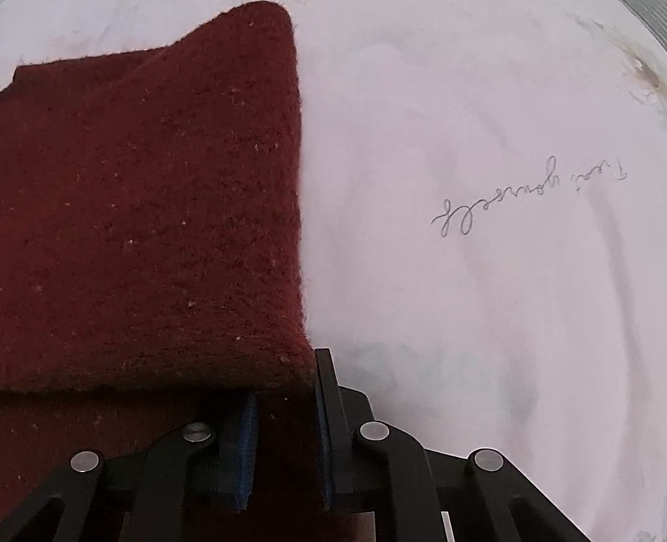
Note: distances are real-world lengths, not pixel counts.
Input: What is the Euclidean distance between pixel (58, 368) and pixel (130, 256)?
Output: 0.047 m
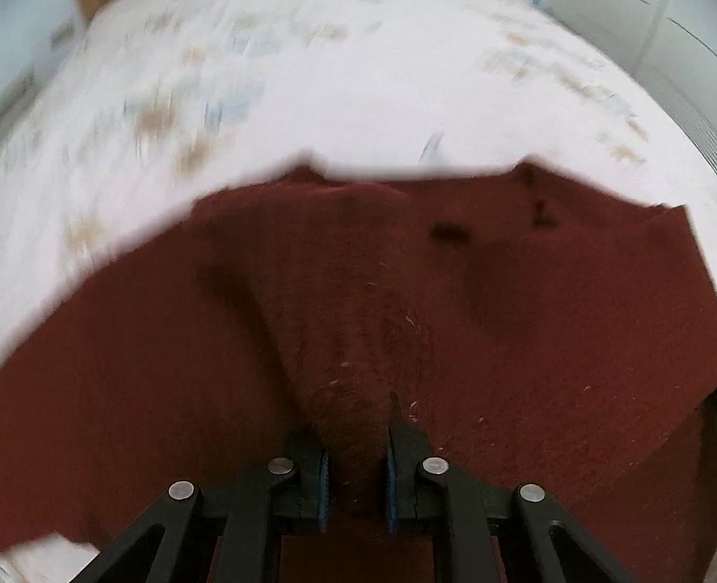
Input: What is the Euclidean distance between pixel (262, 335) and pixel (283, 498)?
Output: 0.087 m
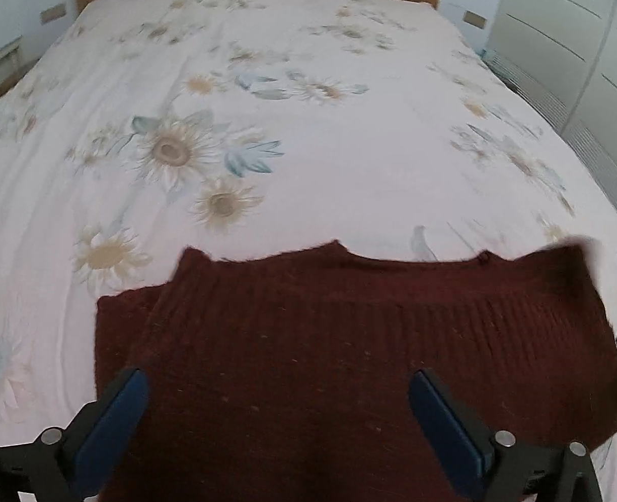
Input: What is the Euclidean distance between pixel (471, 184) and pixel (102, 404)?
Output: 0.442 m
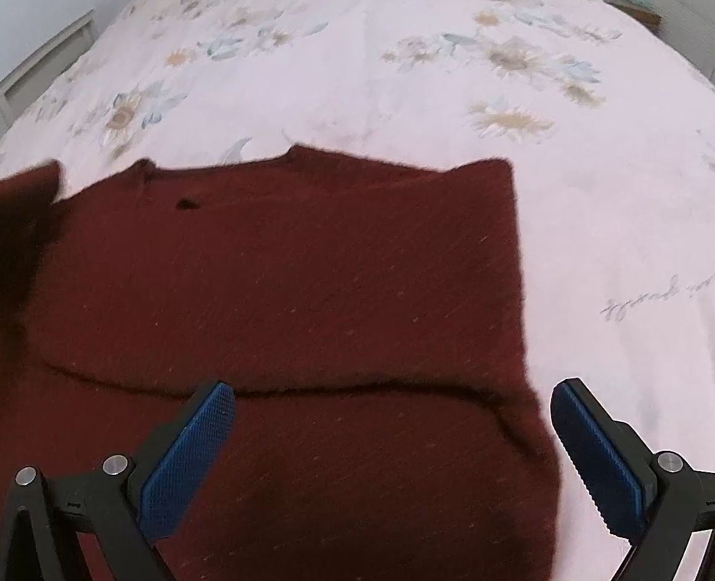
Input: What is the Euclidean distance between pixel (403, 474) and pixel (231, 577)?
Output: 0.117 m
